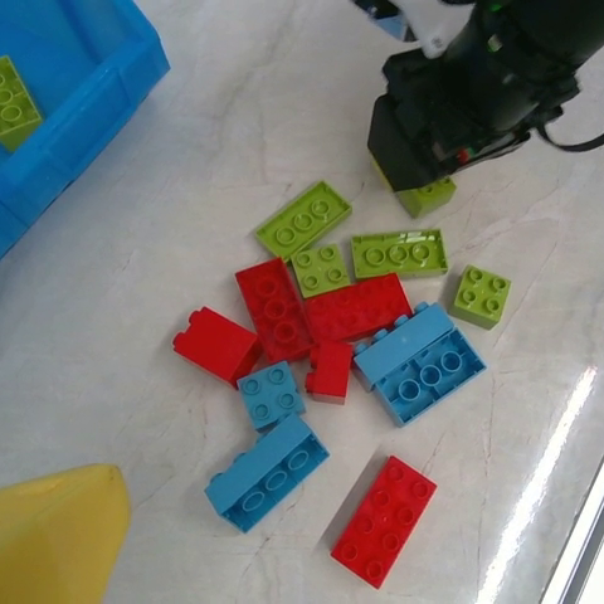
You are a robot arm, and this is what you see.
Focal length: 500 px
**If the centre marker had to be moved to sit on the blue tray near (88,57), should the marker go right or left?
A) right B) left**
B)

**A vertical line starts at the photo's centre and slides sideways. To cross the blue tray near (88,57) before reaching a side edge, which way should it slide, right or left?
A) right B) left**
B)

